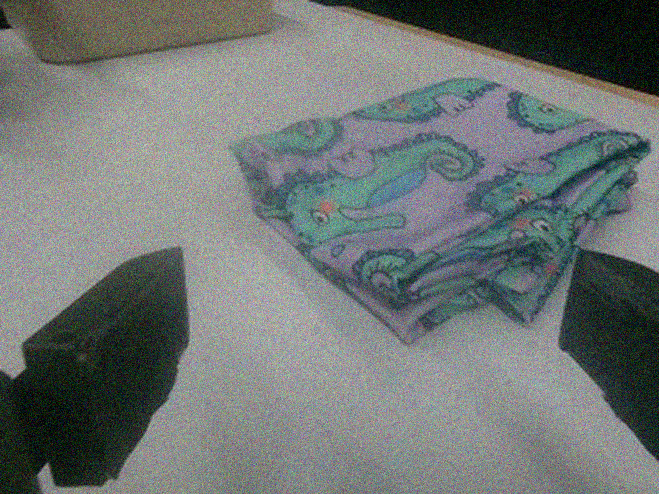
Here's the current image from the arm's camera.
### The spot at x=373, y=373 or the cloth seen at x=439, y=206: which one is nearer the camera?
spot at x=373, y=373

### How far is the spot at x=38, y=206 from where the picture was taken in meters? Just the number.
0.235

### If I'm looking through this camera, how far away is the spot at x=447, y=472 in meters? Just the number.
0.135

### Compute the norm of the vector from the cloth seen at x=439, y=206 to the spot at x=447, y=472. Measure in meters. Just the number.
0.110

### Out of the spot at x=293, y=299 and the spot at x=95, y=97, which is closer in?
spot at x=293, y=299

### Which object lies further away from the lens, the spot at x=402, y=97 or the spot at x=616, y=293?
spot at x=402, y=97

